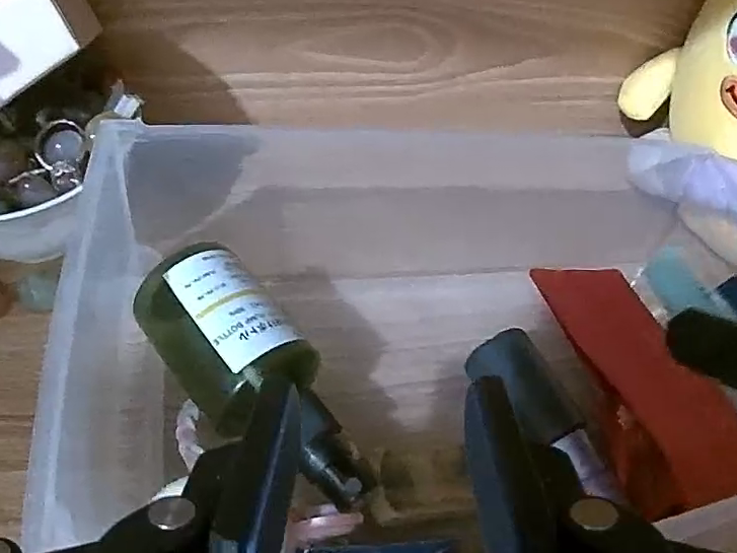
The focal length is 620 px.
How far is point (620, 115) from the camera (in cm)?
38.0
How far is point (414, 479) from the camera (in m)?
0.180
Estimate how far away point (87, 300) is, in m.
0.152
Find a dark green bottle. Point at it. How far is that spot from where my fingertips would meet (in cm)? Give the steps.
Where the fingertips would meet: pixel (384, 401), depth ≈ 13.1 cm
Dark green bottle: pixel (202, 308), depth ≈ 17.9 cm
Forward = object depth - fingertip depth = 17.9 - 13.1 = 4.8 cm
Right of the fingertips ≈ -5.4 cm
Down from the fingertips ≈ -1.4 cm
Straight-line distance = √(forward² + right² + down²) = √(4.8² + (-5.4)² + (-1.4)²) = 7.4 cm
